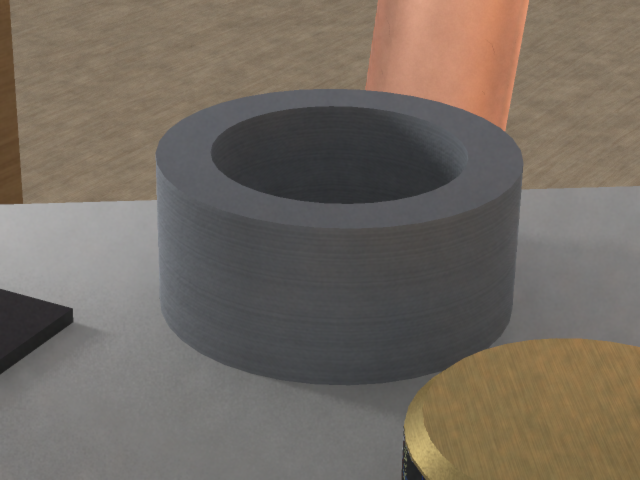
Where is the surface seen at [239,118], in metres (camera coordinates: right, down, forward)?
(-0.025, -0.038, 0.502)

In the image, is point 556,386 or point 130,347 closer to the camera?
point 556,386

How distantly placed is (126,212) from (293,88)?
3.63 meters

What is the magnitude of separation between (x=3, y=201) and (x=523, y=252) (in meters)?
1.35

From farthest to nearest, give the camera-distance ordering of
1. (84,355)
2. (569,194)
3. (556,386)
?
1. (569,194)
2. (84,355)
3. (556,386)

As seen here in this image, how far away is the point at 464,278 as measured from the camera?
0.45 meters

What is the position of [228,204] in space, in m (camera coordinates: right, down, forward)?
(-0.025, -0.010, 0.443)

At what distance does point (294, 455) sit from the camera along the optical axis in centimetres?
41.8

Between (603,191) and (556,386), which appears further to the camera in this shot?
(603,191)

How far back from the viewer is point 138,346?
46.9 cm

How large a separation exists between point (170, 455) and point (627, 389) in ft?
0.39

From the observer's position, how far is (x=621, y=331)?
482 millimetres

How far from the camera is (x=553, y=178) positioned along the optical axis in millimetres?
3654

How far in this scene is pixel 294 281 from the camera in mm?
439

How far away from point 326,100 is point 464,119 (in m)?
0.04

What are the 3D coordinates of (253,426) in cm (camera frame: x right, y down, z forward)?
(-1.8, 4.9, 43.0)

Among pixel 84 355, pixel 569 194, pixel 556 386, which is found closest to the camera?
pixel 556 386

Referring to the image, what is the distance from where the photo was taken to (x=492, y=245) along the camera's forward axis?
1.496 ft

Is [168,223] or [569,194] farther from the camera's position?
[569,194]

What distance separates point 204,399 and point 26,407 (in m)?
0.05

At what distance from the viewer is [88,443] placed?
16.60 inches

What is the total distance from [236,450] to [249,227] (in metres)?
0.06

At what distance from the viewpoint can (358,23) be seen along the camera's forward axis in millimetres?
4662
